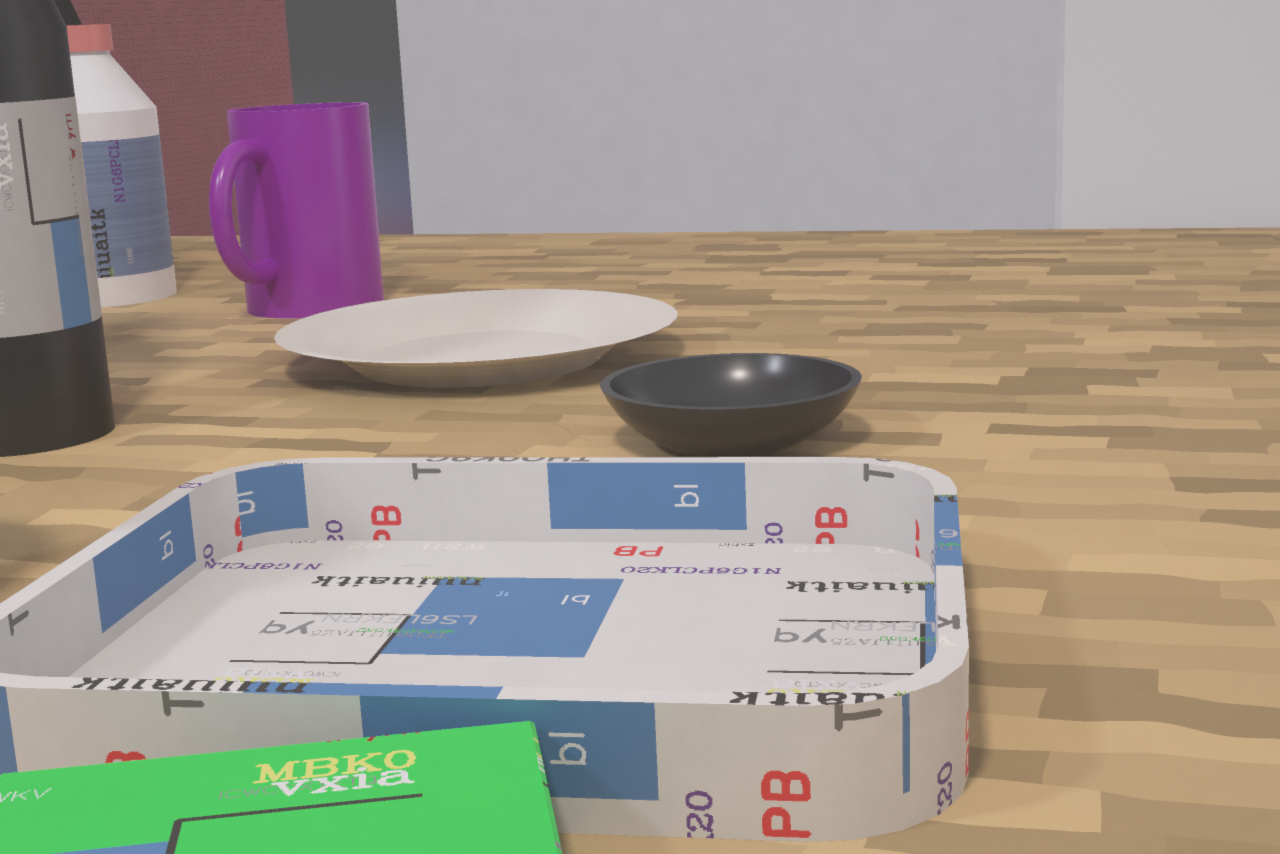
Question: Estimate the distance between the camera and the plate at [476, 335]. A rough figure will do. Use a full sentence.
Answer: In camera coordinates, the plate at [476, 335] has a depth of 72 centimeters.

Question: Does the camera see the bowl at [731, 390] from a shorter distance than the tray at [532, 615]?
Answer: no

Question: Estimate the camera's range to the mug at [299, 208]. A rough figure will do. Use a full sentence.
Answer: The camera sees the mug at [299, 208] at a depth of 79 centimeters.

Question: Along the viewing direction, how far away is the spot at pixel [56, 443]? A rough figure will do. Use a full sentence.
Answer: Looking through the camera, the spot at pixel [56, 443] is about 57 centimeters away.

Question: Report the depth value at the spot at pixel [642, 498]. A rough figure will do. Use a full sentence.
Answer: The spot at pixel [642, 498] has a depth from the camera of 43 centimeters.

